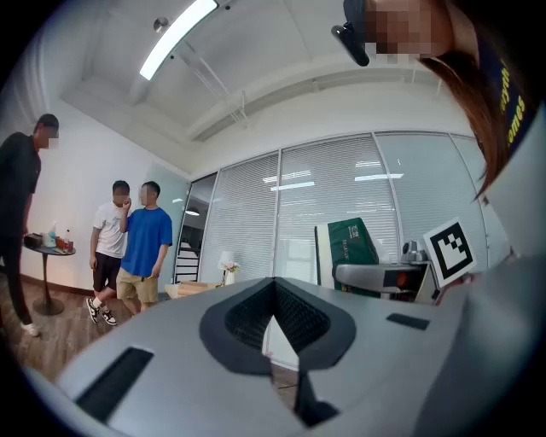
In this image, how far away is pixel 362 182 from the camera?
1.039 meters

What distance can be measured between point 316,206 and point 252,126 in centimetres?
182.8

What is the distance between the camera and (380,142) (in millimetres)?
1031

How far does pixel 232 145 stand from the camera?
6.659ft

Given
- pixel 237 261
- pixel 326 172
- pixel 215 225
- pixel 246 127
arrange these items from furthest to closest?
pixel 246 127
pixel 215 225
pixel 237 261
pixel 326 172

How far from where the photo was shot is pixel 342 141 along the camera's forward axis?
1.223 m

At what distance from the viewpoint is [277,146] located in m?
1.572

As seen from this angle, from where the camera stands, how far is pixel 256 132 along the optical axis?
1.861 m

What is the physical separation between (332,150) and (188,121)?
2874mm

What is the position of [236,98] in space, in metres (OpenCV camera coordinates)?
(-0.590, -1.893, 1.593)

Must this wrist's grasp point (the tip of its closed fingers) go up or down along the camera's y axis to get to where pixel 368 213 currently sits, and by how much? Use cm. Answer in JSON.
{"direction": "up", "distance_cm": 7.5}

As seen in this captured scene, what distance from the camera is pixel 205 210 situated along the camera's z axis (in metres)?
2.699

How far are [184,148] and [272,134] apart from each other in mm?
2069

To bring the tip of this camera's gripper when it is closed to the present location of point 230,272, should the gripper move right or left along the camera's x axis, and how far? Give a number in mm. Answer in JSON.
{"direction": "left", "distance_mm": 390}

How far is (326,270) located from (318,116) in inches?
78.78

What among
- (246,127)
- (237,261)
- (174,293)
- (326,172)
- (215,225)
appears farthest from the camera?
(246,127)

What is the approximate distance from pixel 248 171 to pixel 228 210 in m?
0.591

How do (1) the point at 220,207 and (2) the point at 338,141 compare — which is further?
(1) the point at 220,207

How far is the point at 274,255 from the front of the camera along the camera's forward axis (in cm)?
119.5

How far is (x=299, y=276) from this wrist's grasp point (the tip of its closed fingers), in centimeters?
109.1

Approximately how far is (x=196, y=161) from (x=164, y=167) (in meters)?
0.781

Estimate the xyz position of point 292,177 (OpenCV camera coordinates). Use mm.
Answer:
(204, -430, 1366)

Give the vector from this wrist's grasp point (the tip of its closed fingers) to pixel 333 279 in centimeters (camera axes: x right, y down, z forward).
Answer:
(7.8, 3.8, 5.5)

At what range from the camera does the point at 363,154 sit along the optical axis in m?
1.093

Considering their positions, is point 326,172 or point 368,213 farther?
point 326,172

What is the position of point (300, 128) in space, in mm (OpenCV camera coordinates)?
(364, -1178, 1508)

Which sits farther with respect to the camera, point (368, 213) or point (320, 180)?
point (320, 180)
